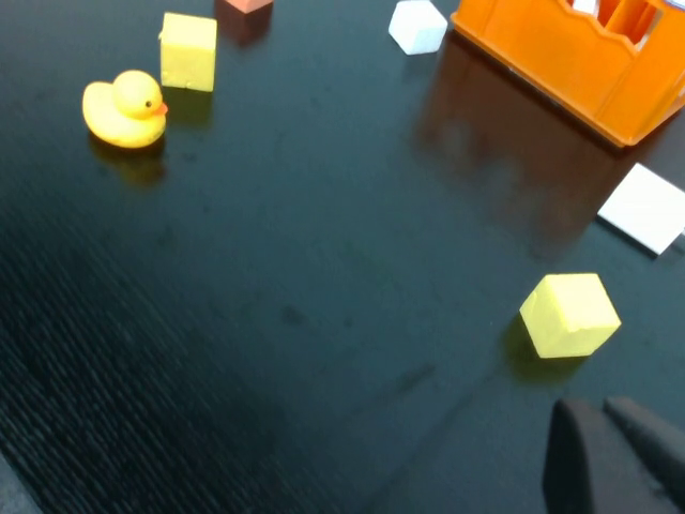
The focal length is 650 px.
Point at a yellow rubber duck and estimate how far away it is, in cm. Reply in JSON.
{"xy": [125, 106], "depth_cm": 39.2}
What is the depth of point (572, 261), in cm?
43.9
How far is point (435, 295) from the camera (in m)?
0.395
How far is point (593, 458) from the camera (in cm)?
9.2
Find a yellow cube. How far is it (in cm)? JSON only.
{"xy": [569, 314], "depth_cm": 36.2}
